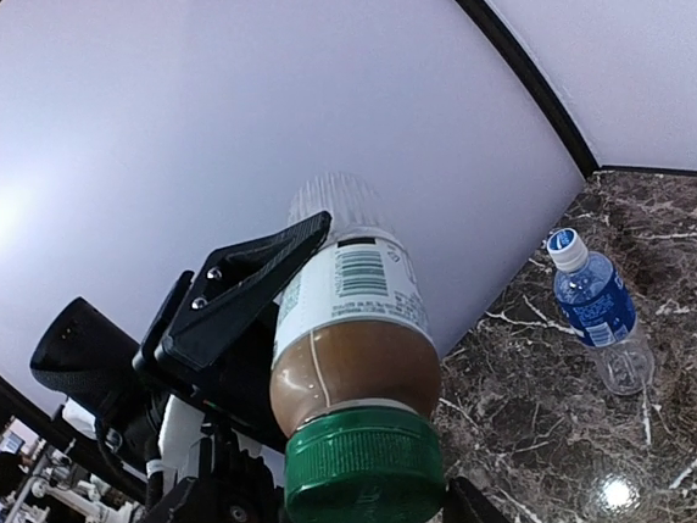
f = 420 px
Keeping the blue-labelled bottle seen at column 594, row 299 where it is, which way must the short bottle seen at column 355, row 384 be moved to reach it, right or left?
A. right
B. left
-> A.
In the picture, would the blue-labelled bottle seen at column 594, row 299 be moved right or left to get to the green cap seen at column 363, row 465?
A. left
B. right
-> A.
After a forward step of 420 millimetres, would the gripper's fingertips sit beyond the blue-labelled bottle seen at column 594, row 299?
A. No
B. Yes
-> B.
